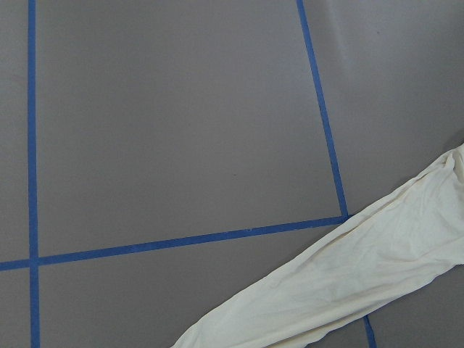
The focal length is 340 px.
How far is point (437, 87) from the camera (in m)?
0.53
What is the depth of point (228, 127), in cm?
47.0
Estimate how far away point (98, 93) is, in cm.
45.9
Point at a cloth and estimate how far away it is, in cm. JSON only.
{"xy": [404, 239], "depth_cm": 46.0}
